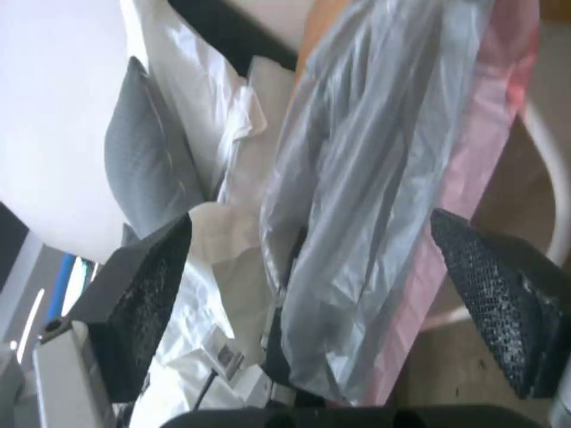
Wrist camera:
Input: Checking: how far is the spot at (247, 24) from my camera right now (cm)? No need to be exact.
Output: 76
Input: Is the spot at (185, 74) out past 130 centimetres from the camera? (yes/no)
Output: no
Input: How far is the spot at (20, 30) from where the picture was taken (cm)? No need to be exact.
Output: 88
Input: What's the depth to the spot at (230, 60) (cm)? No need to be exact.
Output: 79
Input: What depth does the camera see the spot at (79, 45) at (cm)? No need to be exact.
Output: 89
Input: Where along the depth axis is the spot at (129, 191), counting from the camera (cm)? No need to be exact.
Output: 70
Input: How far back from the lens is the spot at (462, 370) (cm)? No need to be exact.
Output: 58
